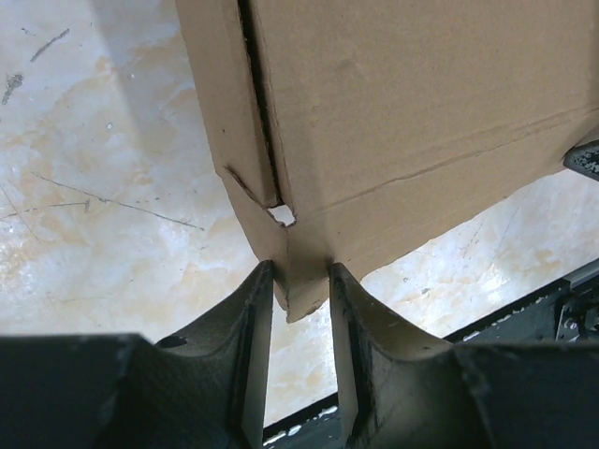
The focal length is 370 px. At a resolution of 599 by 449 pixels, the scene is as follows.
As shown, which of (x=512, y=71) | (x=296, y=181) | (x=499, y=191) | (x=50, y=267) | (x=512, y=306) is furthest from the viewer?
(x=512, y=306)

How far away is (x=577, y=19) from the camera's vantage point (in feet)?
0.54

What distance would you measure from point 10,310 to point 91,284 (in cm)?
3.7

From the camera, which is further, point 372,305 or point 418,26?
point 418,26

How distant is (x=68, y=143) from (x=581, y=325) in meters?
0.51

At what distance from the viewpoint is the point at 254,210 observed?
0.14 metres

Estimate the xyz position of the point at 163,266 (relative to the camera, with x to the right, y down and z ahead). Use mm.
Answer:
(-78, 23, 202)

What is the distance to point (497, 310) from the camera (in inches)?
14.22

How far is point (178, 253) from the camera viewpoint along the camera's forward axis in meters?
0.20

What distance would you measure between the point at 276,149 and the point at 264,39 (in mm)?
31

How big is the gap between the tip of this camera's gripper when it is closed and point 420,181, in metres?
0.06

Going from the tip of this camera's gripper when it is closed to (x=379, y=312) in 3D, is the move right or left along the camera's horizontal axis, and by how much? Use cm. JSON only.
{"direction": "right", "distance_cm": 1.8}

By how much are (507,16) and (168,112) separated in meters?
0.15

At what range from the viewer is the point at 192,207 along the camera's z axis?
196mm

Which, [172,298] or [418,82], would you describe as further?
[172,298]

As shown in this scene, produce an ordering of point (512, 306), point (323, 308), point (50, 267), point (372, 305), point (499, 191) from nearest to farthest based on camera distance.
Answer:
point (372, 305) → point (50, 267) → point (499, 191) → point (323, 308) → point (512, 306)

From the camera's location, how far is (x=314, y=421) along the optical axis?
0.30 metres

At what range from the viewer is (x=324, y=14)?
0.358 ft

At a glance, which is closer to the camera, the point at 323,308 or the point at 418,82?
the point at 418,82

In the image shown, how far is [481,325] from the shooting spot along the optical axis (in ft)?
1.17

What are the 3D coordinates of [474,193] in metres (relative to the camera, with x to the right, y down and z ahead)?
(0.087, -0.016, 0.185)

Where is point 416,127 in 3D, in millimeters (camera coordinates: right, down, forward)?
(43, -38, 141)

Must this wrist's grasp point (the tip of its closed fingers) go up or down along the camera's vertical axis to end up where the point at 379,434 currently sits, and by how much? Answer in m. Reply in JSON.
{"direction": "down", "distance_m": 0.018}

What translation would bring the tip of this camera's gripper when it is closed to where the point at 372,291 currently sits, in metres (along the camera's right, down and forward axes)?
(0.051, 0.031, 0.127)

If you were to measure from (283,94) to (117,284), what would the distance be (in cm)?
14.6

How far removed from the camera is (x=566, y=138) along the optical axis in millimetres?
204

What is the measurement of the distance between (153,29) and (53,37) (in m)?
0.04
